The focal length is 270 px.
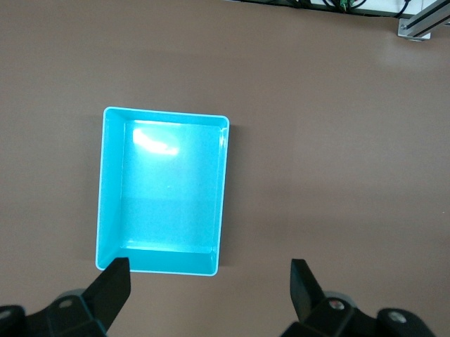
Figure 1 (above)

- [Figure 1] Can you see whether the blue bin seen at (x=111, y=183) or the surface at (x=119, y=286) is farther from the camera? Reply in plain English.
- Of the pair the blue bin seen at (x=111, y=183) and the surface at (x=119, y=286), the one farther out is the blue bin seen at (x=111, y=183).
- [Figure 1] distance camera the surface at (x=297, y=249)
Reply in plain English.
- The distance from the camera to the surface at (x=297, y=249) is 658 millimetres.
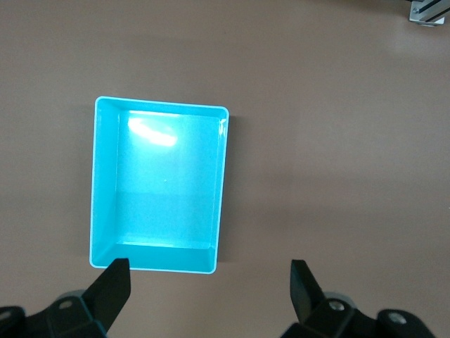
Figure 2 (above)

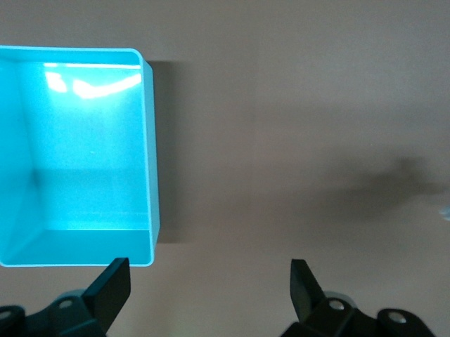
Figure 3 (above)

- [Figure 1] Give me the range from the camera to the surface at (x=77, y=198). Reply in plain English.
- The surface at (x=77, y=198) appears at a camera distance of 619 millimetres.
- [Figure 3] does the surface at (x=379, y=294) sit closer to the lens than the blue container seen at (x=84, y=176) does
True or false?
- false
